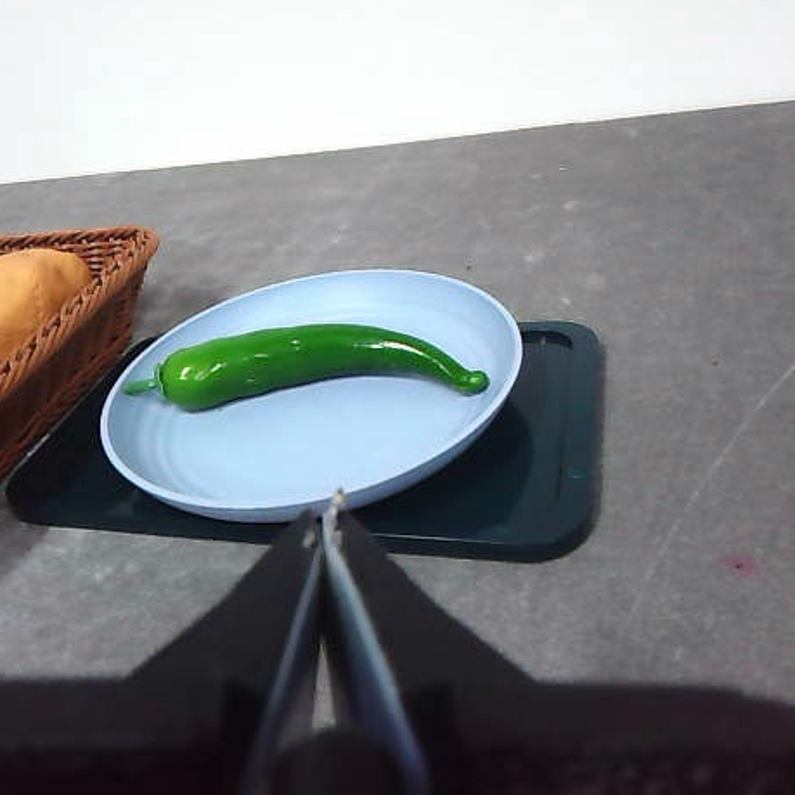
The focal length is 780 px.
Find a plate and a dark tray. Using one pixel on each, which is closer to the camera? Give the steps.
Plate: at (265, 458), depth ≈ 35.6 cm
Dark tray: at (515, 497), depth ≈ 30.7 cm
Depths: 30.7 < 35.6
Closer to the camera: dark tray
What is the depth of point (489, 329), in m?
0.37
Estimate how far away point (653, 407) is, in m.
0.34
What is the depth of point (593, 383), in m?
0.36
